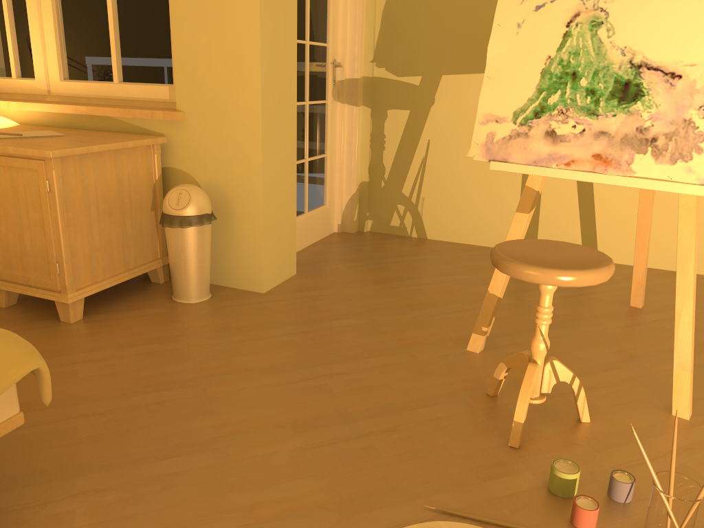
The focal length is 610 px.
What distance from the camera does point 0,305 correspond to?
2.70m

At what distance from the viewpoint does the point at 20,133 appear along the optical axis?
9.13ft

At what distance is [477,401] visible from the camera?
80.3 inches

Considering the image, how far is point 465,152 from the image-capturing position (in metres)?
3.81

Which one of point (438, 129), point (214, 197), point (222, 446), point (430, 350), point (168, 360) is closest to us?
point (222, 446)

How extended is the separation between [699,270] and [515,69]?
202cm

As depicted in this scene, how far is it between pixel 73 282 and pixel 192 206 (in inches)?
22.9

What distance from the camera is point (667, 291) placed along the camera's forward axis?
3.17 meters

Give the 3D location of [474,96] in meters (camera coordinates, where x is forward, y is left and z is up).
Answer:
(3.70, -0.74, 1.01)

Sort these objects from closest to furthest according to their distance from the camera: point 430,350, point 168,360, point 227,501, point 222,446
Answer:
point 227,501 < point 222,446 < point 168,360 < point 430,350

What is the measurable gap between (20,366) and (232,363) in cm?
92

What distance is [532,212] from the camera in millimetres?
2278

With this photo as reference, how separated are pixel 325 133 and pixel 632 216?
74.7 inches

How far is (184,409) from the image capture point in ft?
6.35

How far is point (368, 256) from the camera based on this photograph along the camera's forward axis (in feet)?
11.9

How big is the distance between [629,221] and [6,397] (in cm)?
326

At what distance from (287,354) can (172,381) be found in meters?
0.44

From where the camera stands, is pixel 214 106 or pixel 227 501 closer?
pixel 227 501

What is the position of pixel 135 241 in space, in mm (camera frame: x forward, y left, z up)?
(2863, 1019, 105)

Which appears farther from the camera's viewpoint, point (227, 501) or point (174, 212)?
point (174, 212)

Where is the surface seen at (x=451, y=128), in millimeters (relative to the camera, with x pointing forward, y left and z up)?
(3800, -619, 842)

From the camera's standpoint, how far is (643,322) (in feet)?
9.03
